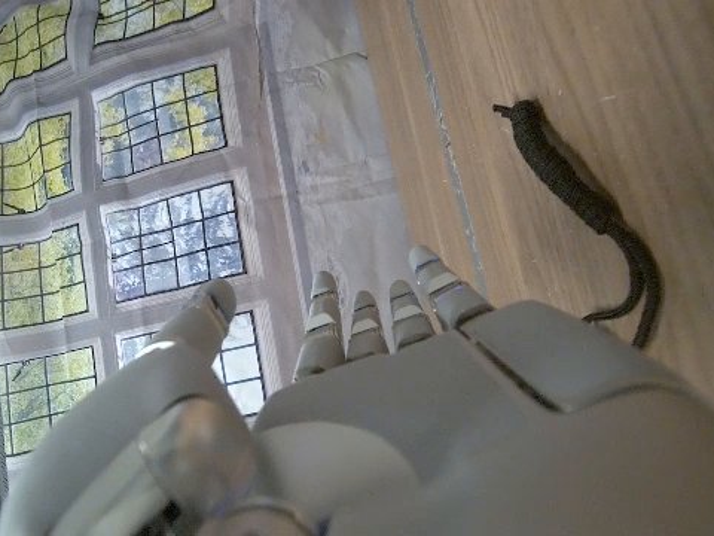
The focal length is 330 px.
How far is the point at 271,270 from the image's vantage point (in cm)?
58.7

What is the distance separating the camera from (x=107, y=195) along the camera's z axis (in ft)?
1.986

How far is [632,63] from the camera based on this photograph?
14.6 cm

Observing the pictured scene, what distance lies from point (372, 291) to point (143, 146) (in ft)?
1.711

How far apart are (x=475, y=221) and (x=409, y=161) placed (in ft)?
0.662

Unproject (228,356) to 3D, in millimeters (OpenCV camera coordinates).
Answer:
(-234, 147, 568)

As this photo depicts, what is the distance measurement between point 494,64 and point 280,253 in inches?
17.11

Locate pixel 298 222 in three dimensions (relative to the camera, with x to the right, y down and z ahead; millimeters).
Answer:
(-111, -76, 601)

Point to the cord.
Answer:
[583,197]

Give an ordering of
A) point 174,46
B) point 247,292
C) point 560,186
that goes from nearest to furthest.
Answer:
point 560,186 → point 247,292 → point 174,46

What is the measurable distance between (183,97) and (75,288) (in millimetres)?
415

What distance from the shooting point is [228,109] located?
62.2cm

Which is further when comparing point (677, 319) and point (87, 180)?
point (87, 180)

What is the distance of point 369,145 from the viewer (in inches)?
24.65

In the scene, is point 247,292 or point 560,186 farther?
point 247,292

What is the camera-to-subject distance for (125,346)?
0.572 meters

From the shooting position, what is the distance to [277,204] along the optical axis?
0.602 metres

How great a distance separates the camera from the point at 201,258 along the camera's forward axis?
58.6 centimetres
